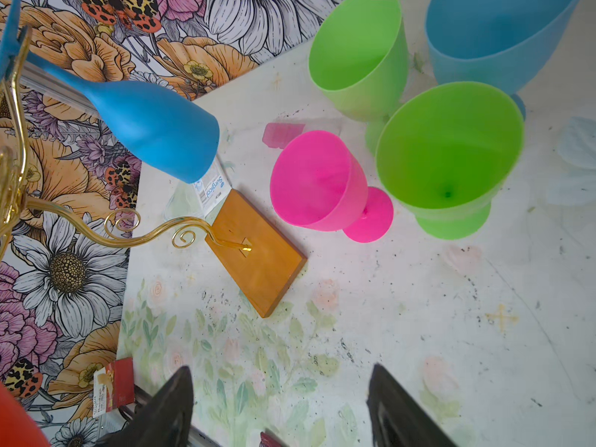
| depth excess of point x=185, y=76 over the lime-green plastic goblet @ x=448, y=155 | 14.6 in |
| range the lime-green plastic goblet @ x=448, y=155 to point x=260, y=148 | 13.4 in |
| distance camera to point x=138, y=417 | 2.6 in |
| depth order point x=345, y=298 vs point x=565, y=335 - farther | Point x=345, y=298 |
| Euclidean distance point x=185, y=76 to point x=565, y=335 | 30.4 in |
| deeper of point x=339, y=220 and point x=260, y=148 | Point x=260, y=148 |
